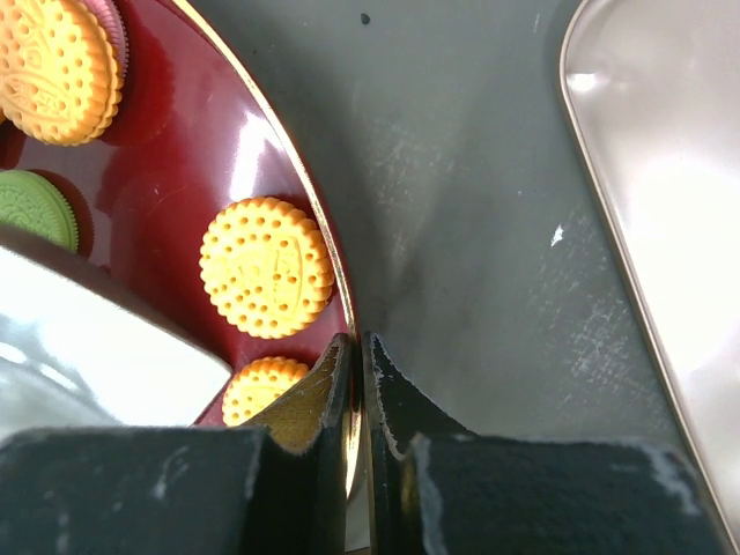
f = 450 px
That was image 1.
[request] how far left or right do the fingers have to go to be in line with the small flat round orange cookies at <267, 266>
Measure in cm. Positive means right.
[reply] -2.8
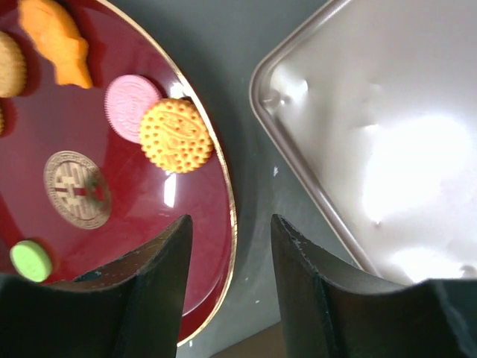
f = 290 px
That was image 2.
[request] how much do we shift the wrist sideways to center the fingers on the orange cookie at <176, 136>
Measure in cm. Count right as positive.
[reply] -3.5
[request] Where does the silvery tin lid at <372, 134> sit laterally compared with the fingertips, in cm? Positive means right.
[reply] +7.9
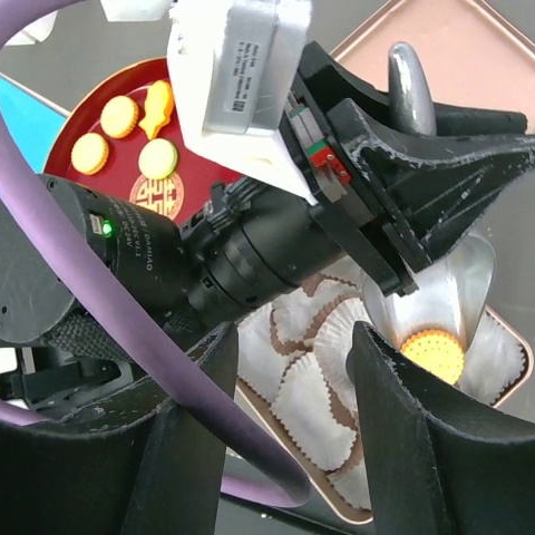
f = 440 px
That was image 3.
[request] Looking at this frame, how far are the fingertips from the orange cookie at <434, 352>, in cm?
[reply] 19.7
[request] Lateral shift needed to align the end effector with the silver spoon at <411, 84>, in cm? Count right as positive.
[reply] +4.6
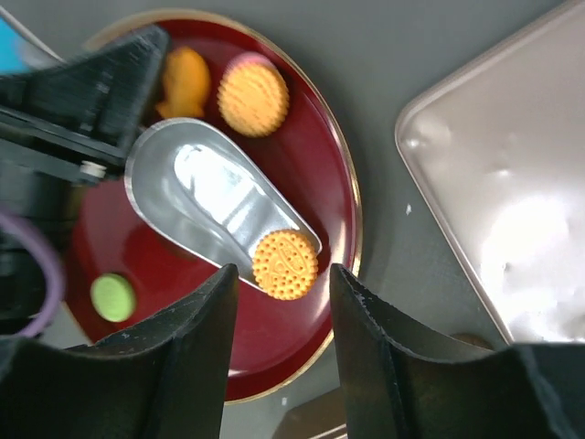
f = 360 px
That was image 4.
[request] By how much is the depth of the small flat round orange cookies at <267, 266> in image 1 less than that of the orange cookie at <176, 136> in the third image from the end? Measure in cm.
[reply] 4.3
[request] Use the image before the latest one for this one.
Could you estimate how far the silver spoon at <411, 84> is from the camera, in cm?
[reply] 17.1
